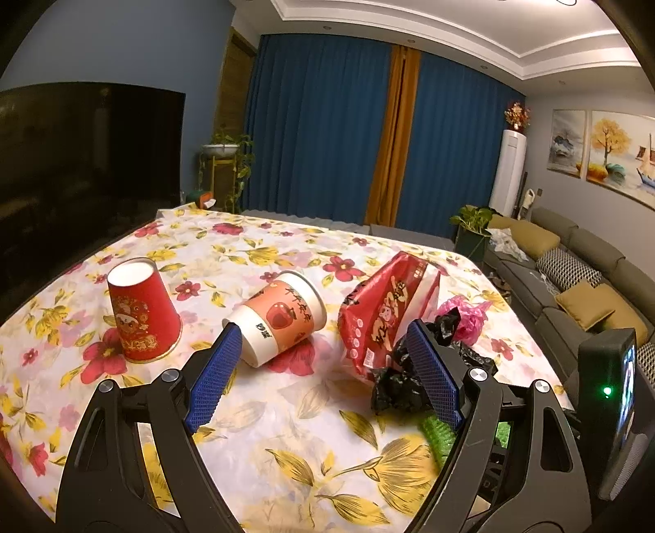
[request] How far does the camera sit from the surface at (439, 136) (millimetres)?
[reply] ~2491 mm
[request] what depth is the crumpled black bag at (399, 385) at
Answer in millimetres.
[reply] ~170 mm
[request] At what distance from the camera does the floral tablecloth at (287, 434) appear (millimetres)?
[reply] ~152 mm
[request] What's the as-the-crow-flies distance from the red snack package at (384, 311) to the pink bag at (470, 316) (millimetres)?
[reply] ~113 mm
